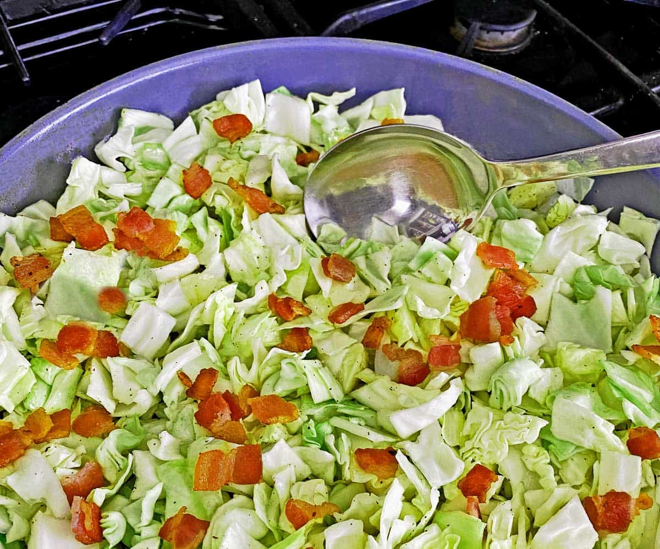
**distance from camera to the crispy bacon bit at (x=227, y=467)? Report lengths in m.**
About 0.41 m from the camera.

